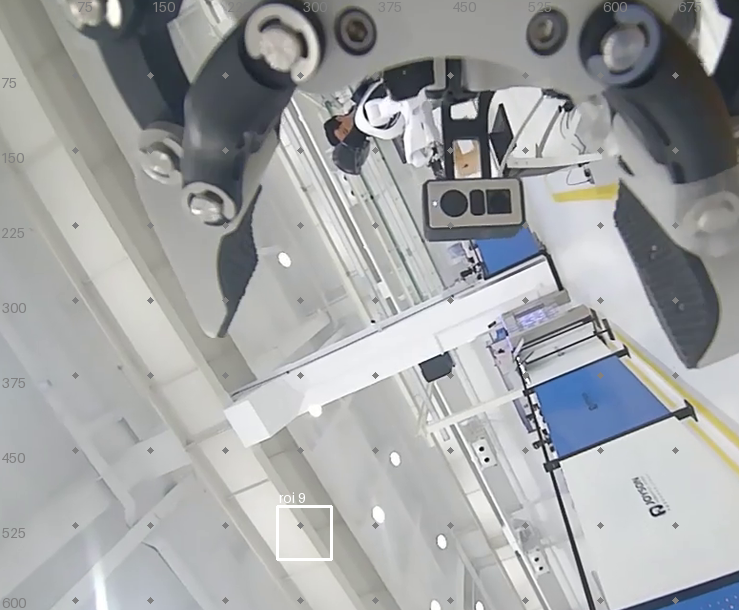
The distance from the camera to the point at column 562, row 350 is 4.5 m.
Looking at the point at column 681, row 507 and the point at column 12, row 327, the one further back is the point at column 12, row 327.
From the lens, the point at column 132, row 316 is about 6.3 m away.
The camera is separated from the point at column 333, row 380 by 6.3 m.
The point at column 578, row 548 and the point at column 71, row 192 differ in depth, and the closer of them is the point at column 578, row 548.
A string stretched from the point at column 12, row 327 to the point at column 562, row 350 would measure 6.0 m.
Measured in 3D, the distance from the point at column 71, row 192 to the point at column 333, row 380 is 3.9 m.
